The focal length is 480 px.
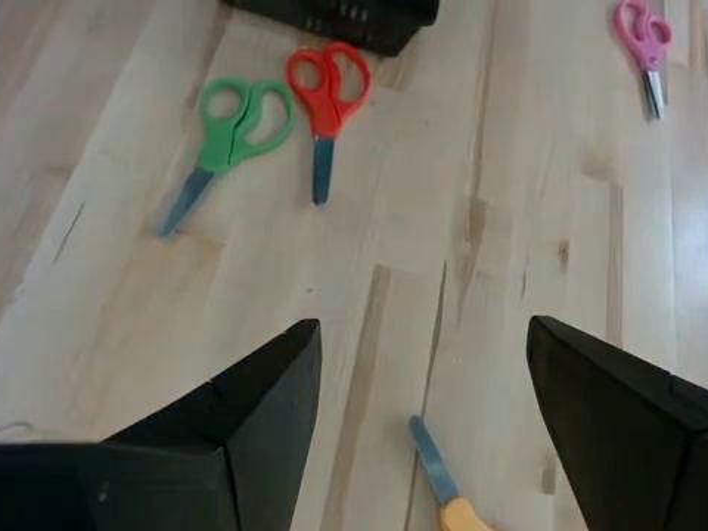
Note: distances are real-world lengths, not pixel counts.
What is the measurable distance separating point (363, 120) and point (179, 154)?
4.66 inches

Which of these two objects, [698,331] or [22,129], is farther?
[698,331]

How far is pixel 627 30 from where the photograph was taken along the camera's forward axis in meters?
0.396

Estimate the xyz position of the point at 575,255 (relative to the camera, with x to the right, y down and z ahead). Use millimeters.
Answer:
(154, -7, 322)

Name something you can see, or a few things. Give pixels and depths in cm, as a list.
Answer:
- orange scissors (435, 471): 25.8 cm

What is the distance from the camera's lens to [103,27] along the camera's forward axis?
30.8cm

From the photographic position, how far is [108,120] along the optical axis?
29.0cm

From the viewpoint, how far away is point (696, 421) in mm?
58

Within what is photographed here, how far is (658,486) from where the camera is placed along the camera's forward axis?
61 millimetres

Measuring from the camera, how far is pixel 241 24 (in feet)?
1.073

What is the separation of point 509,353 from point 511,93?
196 millimetres

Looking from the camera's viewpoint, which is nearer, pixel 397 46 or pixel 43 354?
pixel 43 354

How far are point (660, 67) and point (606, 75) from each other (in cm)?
5.8

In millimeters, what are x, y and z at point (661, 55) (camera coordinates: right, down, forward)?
(268, -184, 395)

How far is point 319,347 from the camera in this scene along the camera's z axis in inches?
4.03

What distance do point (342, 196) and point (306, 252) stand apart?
0.044m

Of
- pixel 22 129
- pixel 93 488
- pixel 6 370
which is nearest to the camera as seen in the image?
pixel 93 488

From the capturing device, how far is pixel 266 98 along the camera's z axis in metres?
0.313
